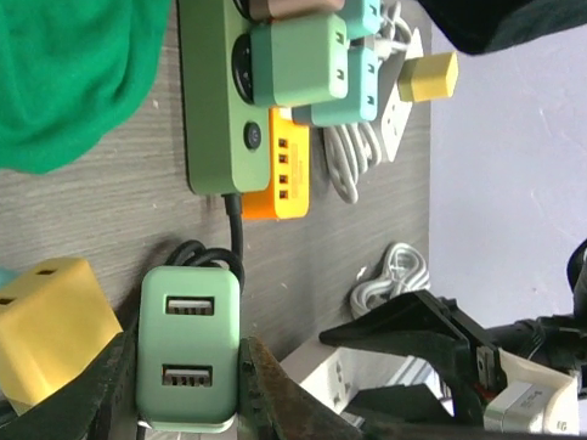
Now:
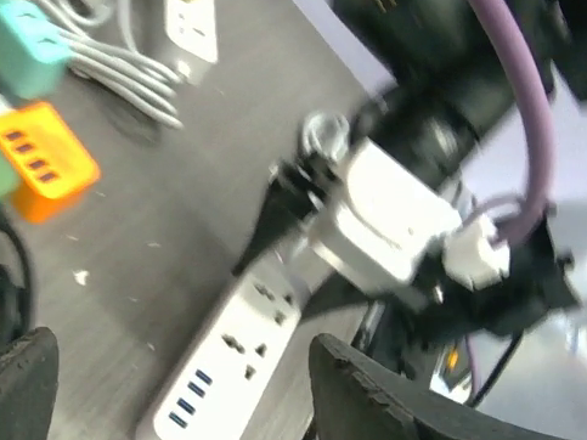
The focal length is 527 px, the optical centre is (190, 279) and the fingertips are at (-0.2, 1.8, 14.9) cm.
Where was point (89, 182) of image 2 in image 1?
[297, 215]
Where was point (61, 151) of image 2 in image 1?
[298, 176]
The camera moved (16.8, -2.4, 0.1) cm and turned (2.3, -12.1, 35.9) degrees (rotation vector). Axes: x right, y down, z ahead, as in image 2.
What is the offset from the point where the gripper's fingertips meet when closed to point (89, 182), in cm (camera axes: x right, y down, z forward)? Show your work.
Match in image 1: (297, 215)
Lens distortion: small
Without the rotation = (297, 215) rotated by (-2.3, 12.1, -35.9) degrees = (355, 144)
Parallax in x = 355 - 89 = 266 px
Pixels from centre = 355 - 190 = 165 px
Depth = (focal length * move right - pixels from centre * move ahead) / parallax = (527 * 16.8 - 165 * 0.1) / 266 = (8853.6 - 16.5) / 266 = 8837.1 / 266 = 33.2 cm
Right of the camera = (x - centre x) * depth / focal length = (89 - 190) * 33.2 / 527 = -6.4 cm
Down from the camera = (y - centre y) * depth / focal length = (182 - 279) * 33.2 / 527 = -6.1 cm
Offset = (right, down, depth) - fingertips = (-6.4, -6.1, 33.2) - (-0.2, 1.8, 14.9) = (-6.2, -7.9, 18.3) cm
Would closing now pinch that exact spot? no
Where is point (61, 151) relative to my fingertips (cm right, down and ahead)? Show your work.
Match in image 1: (298, 176)
Lens distortion: small
Without the rotation = (298, 176) rotated by (-2.3, 12.1, -35.9) degrees = (331, 112)
Parallax in x = 331 - 61 = 270 px
Pixels from centre = 331 - 190 = 141 px
Depth = (focal length * move right - pixels from centre * move ahead) / parallax = (527 * 16.8 - 141 * 0.1) / 270 = (8853.6 - 14.1) / 270 = 8839.5 / 270 = 32.7 cm
Right of the camera = (x - centre x) * depth / focal length = (61 - 190) * 32.7 / 527 = -8.0 cm
Down from the camera = (y - centre y) * depth / focal length = (151 - 279) * 32.7 / 527 = -7.9 cm
Offset = (right, down, depth) - fingertips = (-8.0, -7.9, 32.7) - (-0.2, 1.8, 14.9) = (-7.8, -9.7, 17.8) cm
Would closing now pinch that exact spot? no
